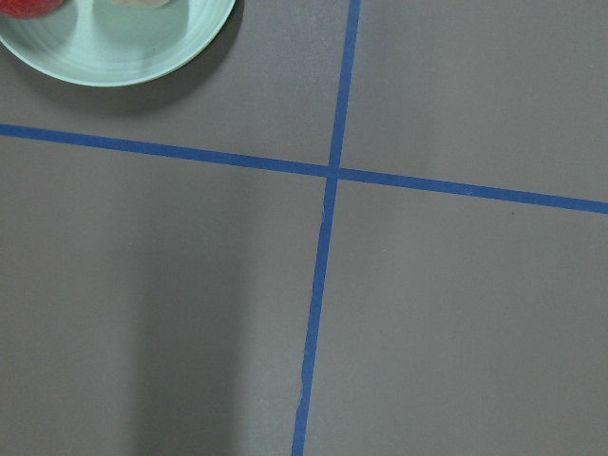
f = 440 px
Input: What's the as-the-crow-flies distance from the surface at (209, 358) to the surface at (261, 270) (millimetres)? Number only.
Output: 88
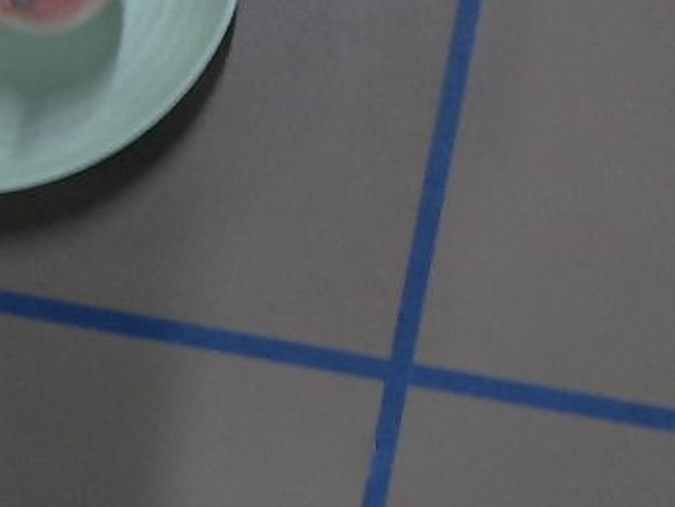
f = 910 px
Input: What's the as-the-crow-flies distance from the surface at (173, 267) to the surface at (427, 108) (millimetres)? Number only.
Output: 131
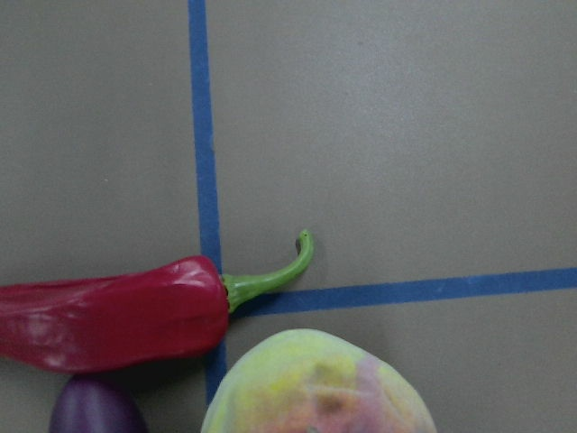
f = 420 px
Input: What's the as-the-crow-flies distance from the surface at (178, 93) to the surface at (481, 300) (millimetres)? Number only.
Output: 189
